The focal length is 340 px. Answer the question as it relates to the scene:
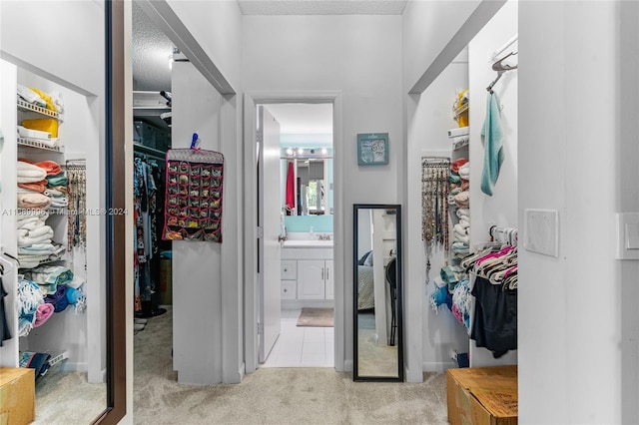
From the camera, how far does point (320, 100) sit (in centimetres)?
265

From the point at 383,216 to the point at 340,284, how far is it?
0.61 meters

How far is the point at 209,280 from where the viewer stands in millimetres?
2473

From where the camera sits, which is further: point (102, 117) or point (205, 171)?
point (205, 171)

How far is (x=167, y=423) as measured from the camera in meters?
2.04

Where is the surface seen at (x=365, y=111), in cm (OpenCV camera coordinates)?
(36, -78, 264)

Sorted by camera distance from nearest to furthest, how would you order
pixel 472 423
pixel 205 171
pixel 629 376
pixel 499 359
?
1. pixel 629 376
2. pixel 472 423
3. pixel 499 359
4. pixel 205 171

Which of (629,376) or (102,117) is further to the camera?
(102,117)

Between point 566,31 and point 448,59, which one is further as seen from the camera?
point 448,59

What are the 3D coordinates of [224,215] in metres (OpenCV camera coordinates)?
(-0.68, 0.03, 2.47)

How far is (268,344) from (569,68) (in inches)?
109

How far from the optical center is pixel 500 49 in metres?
1.91

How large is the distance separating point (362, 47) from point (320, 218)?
2644 mm

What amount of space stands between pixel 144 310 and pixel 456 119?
12.6 ft

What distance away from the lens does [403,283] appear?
101 inches

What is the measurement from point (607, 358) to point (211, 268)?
221cm

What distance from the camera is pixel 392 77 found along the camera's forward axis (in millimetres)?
2635

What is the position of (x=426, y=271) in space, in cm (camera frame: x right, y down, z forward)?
(83, 46, 267)

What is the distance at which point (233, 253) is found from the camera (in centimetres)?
247

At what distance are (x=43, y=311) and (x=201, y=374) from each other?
6.12ft

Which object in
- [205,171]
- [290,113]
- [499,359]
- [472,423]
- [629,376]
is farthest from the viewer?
[290,113]

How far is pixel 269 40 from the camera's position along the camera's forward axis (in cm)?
262

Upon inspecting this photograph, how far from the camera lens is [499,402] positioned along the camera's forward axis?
1.61m
